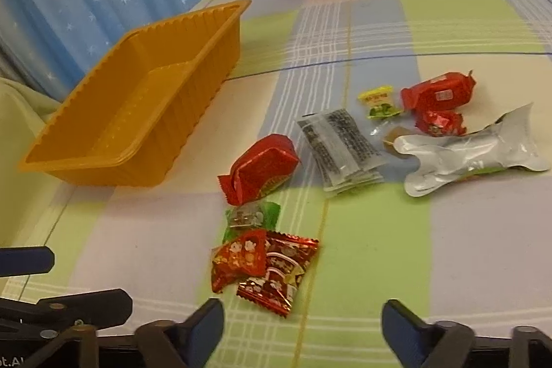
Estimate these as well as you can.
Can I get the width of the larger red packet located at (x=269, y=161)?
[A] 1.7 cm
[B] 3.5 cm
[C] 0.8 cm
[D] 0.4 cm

B

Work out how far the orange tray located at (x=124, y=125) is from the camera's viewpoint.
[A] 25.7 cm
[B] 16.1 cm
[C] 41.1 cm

C

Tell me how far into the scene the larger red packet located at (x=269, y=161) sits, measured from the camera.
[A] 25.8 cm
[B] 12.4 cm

A

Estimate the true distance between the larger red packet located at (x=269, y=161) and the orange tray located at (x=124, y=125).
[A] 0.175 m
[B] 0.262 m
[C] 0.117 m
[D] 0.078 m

B

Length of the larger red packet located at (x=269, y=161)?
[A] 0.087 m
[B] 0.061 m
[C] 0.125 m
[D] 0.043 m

B

